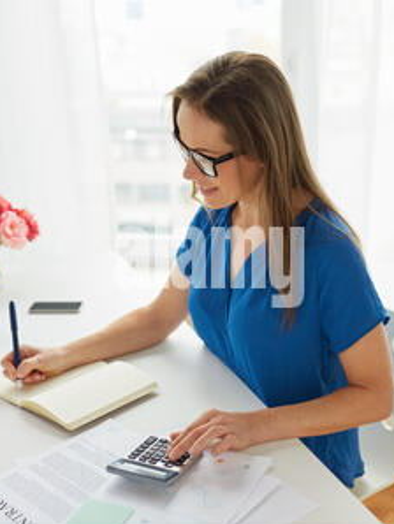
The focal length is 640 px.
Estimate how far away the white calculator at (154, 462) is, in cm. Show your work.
Endpoints: (106, 469), (192, 459)
Physical span ~ 12.7 cm
Apparent span = sqrt((192 - 106)**2 + (469 - 459)**2) = 87 px
Distance from the camera = focal length * physical span / apparent span = 640 * 12.7 / 87 = 93.4 cm
